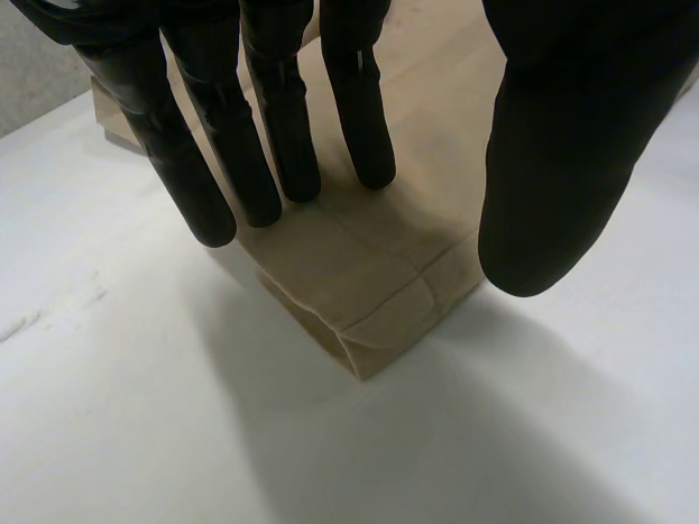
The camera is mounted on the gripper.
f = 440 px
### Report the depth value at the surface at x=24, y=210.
~353 mm

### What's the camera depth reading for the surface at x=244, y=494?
~126 mm

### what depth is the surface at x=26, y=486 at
~144 mm

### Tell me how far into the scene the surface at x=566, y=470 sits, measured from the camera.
~115 mm

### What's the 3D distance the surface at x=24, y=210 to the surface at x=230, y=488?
~338 mm

